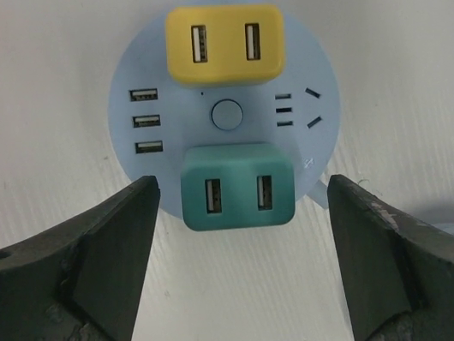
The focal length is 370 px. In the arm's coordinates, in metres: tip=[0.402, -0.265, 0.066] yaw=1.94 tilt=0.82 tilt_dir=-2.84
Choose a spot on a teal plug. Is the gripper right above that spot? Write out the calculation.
Teal plug: pixel (237, 176)
Going straight down, the gripper lands at: (242, 182)
Error right in the image ≈ -0.002 m
Error up in the image ≈ 0.005 m
Image right, in the arm's axes = (cos(yaw), sin(yaw)) = (cos(1.94), sin(1.94)) = (-0.361, 0.933)
Image up, in the arm's axes = (-sin(yaw), cos(yaw)) = (-0.933, -0.361)
Move = error right × image right + error up × image up = -0.002 × (-0.361, 0.933) + 0.005 × (-0.933, -0.361) = (-0.004, -0.004) m
Goal = tip + move = (0.402, -0.265) + (-0.004, -0.004) = (0.398, -0.269) m
Length of the move = √((-0.004)² + (-0.004)²) = 0.006 m
Lined up (within 0.02 m)? 0.006 < 0.02, so yes
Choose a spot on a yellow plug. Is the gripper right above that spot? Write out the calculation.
Yellow plug: pixel (224, 38)
Going straight down, the gripper lands at: (242, 182)
Error right in the image ≈ -0.007 m
Error up in the image ≈ 0.052 m
Image right, in the arm's axes = (cos(yaw), sin(yaw)) = (cos(1.94), sin(1.94)) = (-0.361, 0.933)
Image up, in the arm's axes = (-sin(yaw), cos(yaw)) = (-0.933, -0.361)
Move = error right × image right + error up × image up = -0.007 × (-0.361, 0.933) + 0.052 × (-0.933, -0.361) = (-0.046, -0.025) m
Goal = tip + move = (0.402, -0.265) + (-0.046, -0.025) = (0.356, -0.290) m
Length of the move = √((-0.046)² + (-0.025)²) = 0.052 m
Lined up (within 0.02 m)? 0.052 ≥ 0.02, so no
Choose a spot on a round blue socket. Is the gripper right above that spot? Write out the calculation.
Round blue socket: pixel (162, 117)
Going straight down, the gripper lands at: (242, 182)
Error right in the image ≈ -0.035 m
Error up in the image ≈ 0.026 m
Image right, in the arm's axes = (cos(yaw), sin(yaw)) = (cos(1.94), sin(1.94)) = (-0.361, 0.933)
Image up, in the arm's axes = (-sin(yaw), cos(yaw)) = (-0.933, -0.361)
Move = error right × image right + error up × image up = -0.035 × (-0.361, 0.933) + 0.026 × (-0.933, -0.361) = (-0.012, -0.042) m
Goal = tip + move = (0.402, -0.265) + (-0.012, -0.042) = (0.390, -0.307) m
Length of the move = √((-0.012)² + (-0.042)²) = 0.044 m
Lined up (within 0.02 m)? 0.044 ≥ 0.02, so no
